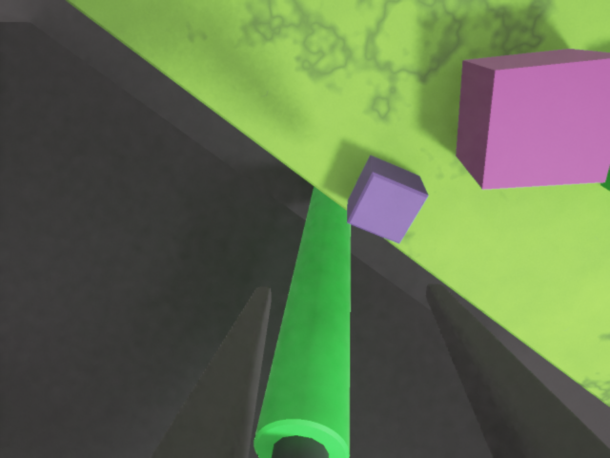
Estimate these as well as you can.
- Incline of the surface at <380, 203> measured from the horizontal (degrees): 0 degrees
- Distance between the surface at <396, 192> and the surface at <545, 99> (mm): 79 mm
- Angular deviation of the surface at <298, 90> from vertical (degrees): 90 degrees
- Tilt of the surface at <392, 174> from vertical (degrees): 0 degrees
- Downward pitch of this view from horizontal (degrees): 61 degrees
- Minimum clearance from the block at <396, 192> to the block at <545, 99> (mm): 23 mm
